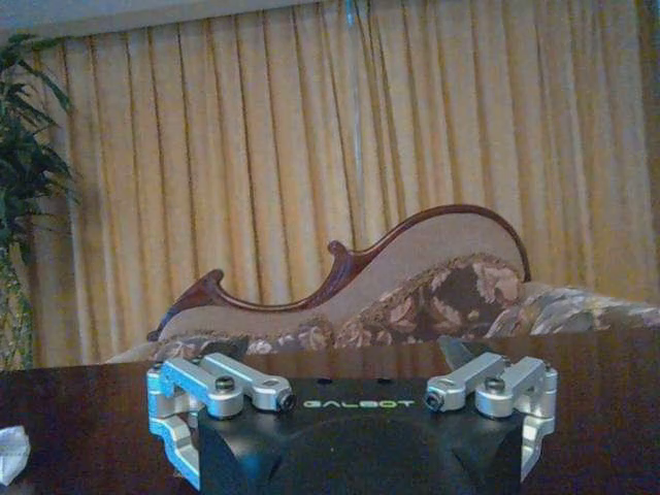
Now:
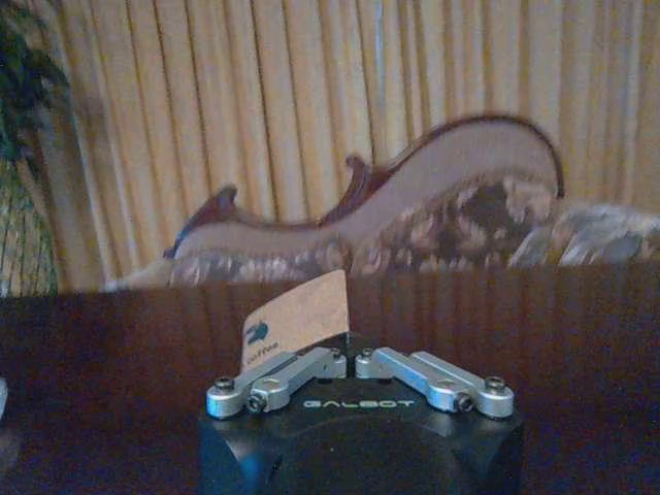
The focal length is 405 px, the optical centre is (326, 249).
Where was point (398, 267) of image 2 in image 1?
[380, 344]
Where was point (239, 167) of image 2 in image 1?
[226, 253]
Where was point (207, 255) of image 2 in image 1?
[192, 338]
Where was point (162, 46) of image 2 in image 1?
[160, 144]
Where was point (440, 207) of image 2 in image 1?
[417, 290]
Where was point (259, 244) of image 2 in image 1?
[243, 327]
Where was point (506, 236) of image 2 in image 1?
[479, 317]
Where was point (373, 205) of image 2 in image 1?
[354, 289]
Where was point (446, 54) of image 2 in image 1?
[416, 154]
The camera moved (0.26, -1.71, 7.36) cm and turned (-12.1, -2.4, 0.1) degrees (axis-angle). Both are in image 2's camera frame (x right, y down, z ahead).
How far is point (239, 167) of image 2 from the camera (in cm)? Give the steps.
Same point in image 1: (226, 253)
Lens distortion: small
With the camera's turn undone = (226, 253) rotated by (12.1, 2.4, -0.1) degrees = (242, 167)
Disparity in x = 242 - 239 = 3 px, too small to triangulate
Depth ~ 223.1 cm
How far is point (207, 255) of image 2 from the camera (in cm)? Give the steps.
Same point in image 1: (192, 338)
Lens distortion: small
With the camera's turn undone = (192, 338) rotated by (12.1, 2.4, -0.1) degrees = (214, 251)
Disparity in x = 214 - 207 = 7 px, too small to triangulate
Depth ~ 155.1 cm
